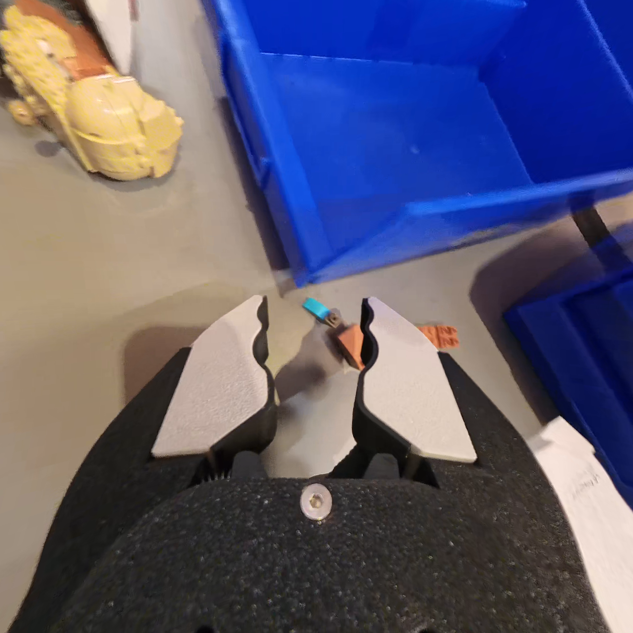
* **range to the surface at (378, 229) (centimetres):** 8.6
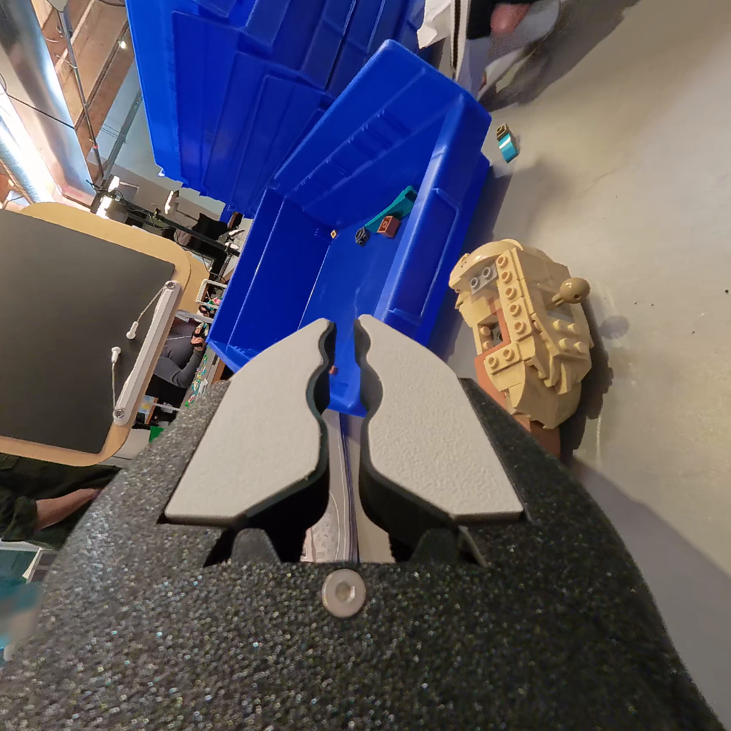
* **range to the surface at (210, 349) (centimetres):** 195.8
